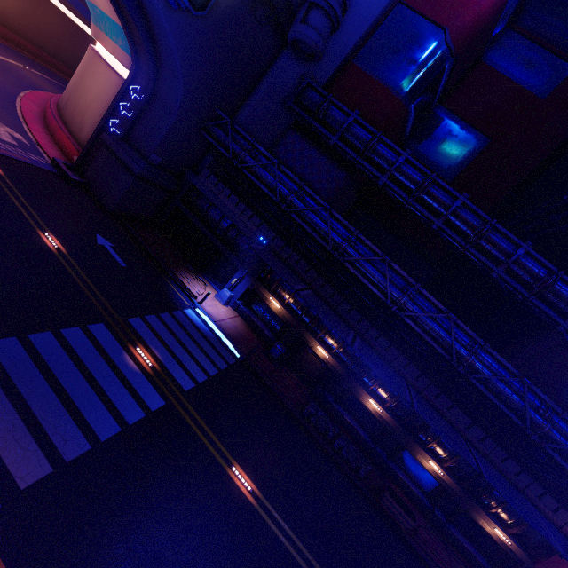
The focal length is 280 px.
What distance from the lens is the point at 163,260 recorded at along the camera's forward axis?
20.5m

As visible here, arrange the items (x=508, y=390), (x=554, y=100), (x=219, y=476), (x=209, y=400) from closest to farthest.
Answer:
1. (x=219, y=476)
2. (x=209, y=400)
3. (x=508, y=390)
4. (x=554, y=100)

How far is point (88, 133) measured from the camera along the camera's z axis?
22734 mm

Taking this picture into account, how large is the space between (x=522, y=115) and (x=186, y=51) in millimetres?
29837

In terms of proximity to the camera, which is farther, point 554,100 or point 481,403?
point 554,100

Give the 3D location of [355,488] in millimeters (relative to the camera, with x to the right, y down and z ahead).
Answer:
(4041, 11570, 16062)

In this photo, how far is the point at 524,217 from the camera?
28.9 metres

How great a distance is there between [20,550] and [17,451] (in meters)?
2.21

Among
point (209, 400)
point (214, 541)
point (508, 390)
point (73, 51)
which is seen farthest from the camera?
point (73, 51)

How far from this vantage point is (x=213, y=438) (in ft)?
38.9

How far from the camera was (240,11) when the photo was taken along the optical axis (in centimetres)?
1747

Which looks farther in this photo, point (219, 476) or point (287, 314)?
point (287, 314)

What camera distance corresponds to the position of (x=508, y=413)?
16.1 metres

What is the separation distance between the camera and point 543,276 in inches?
725

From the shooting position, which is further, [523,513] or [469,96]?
[469,96]

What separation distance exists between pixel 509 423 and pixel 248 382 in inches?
633

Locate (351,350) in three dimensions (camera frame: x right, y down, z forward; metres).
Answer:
(4.76, 4.70, 20.19)

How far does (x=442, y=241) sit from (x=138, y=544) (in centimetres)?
3117

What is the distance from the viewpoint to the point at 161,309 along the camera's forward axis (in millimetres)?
16312

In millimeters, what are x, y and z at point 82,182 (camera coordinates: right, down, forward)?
(-14752, -7425, 20750)

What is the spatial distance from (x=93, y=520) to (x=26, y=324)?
6831 mm

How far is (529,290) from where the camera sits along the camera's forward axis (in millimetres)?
19375

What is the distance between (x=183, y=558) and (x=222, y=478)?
9.23 feet
